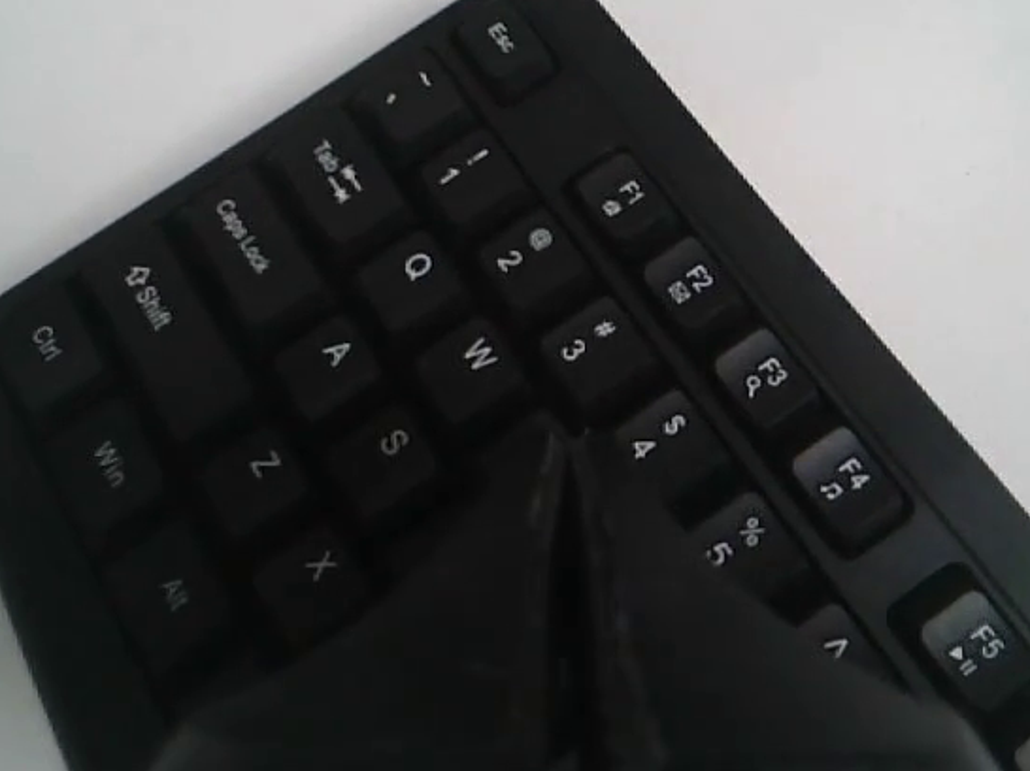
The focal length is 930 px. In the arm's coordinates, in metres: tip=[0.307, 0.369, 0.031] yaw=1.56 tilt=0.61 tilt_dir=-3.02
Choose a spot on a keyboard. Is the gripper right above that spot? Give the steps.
Keyboard: at (229, 419)
Where the gripper would land: (573, 546)
Error right in the image ≈ -0.057 m
Error up in the image ≈ 0.019 m
Image right, in the arm's axes = (cos(yaw), sin(yaw)) = (cos(1.56), sin(1.56)) = (0.011, 1.000)
Image up, in the arm's axes = (-sin(yaw), cos(yaw)) = (-1.000, 0.011)
Move = error right * image right + error up * image up = -0.057 * (0.011, 1.000) + 0.019 * (-1.000, 0.011) = (-0.020, -0.057) m
New position = tip + move = (0.307, 0.369) + (-0.020, -0.057) = (0.287, 0.312) m
Distance to move = sqrt((-0.020)^2 + (-0.057)^2) = 0.060 m
Lined up (within 0.02 m)? 0.060 >= 0.02, so no
